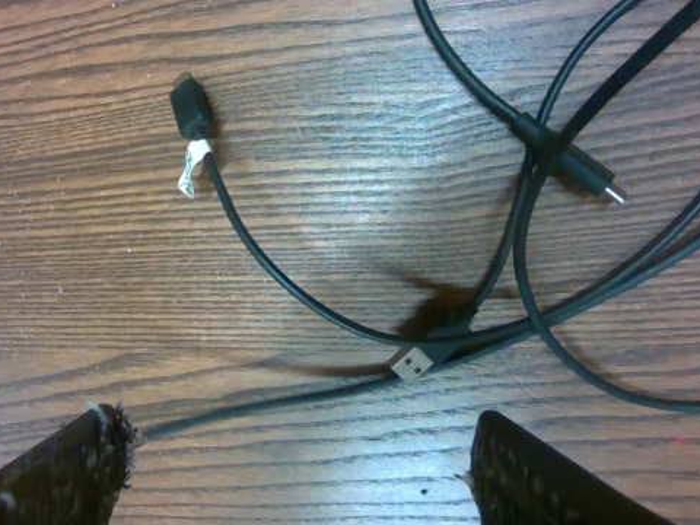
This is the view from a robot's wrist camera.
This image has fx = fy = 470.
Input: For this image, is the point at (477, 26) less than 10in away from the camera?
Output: yep
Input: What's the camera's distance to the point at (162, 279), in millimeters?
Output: 196mm from the camera.
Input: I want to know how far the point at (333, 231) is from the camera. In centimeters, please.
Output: 18.1cm.
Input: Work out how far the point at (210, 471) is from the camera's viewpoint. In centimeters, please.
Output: I'd say 20.8cm.
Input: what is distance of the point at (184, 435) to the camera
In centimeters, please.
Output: I'd estimate 20.7cm.
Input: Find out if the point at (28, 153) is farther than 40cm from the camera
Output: nope
